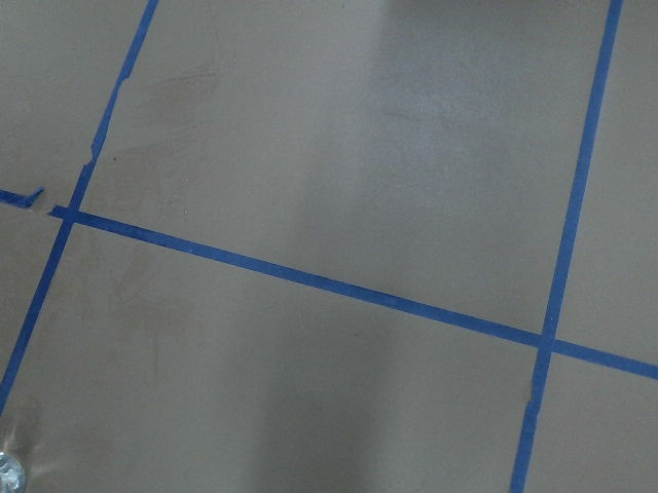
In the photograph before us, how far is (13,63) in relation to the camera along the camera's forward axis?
1.440ft

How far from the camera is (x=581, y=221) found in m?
0.374

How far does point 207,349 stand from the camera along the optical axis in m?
0.379

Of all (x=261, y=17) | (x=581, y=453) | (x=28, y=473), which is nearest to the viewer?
(x=581, y=453)

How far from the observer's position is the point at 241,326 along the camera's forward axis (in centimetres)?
38.0

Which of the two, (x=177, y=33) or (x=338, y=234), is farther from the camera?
(x=177, y=33)

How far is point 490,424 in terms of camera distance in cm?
35.3

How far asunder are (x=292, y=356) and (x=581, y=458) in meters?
0.224

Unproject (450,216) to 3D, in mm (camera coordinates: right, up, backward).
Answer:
(97, 23, -383)

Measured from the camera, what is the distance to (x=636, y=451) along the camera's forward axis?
1.122ft

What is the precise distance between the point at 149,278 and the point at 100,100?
0.171 meters

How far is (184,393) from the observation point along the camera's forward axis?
374 millimetres

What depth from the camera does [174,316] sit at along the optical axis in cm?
38.5

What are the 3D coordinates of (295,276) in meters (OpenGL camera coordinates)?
(-0.028, -0.026, -0.384)

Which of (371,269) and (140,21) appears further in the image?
(140,21)

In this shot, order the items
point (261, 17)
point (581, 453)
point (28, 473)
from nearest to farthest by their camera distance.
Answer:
point (581, 453) < point (28, 473) < point (261, 17)

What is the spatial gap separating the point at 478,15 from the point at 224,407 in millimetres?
390

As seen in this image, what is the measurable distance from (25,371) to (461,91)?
428mm

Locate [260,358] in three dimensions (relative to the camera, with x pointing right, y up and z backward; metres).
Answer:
(-0.055, -0.090, -0.374)

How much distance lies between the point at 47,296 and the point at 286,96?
0.863 feet

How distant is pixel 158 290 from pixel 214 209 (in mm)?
81

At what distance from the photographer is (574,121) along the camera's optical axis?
1.276 feet

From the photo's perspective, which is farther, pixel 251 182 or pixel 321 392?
pixel 251 182
